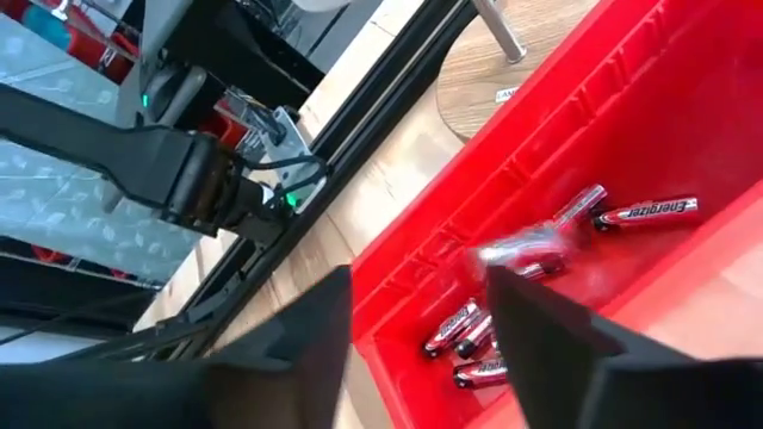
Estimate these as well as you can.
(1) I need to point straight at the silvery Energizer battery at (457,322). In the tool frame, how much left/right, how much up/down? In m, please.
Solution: 0.031 meters right; 0.092 meters down
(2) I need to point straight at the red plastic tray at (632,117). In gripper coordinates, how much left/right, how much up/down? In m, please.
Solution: 0.124 meters right; 0.033 meters up
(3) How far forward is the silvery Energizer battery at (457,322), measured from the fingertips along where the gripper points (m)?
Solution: 0.111 meters
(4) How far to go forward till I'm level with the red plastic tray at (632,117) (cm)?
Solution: 12.5 centimeters
